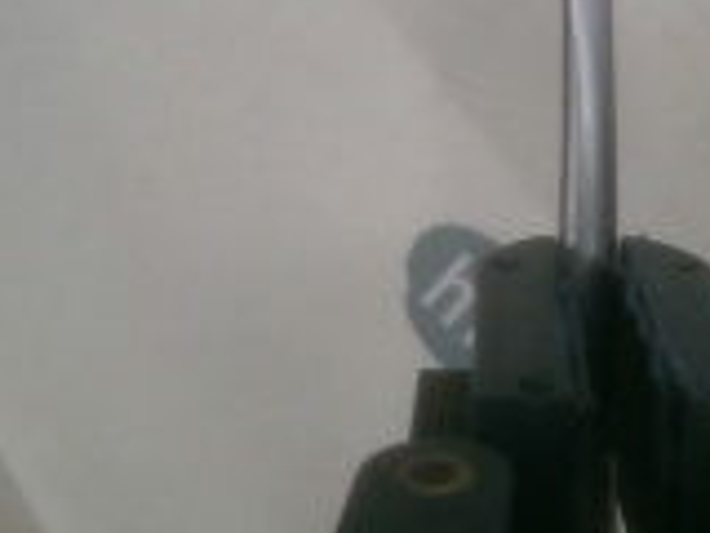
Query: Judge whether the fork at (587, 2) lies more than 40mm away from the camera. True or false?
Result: True
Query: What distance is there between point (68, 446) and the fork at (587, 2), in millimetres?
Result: Around 114mm
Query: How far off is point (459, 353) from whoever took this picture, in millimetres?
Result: Around 143mm
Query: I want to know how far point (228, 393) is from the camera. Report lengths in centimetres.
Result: Around 15.5cm
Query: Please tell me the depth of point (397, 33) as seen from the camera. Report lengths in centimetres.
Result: Around 15.4cm
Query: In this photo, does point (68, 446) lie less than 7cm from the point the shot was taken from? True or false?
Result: False
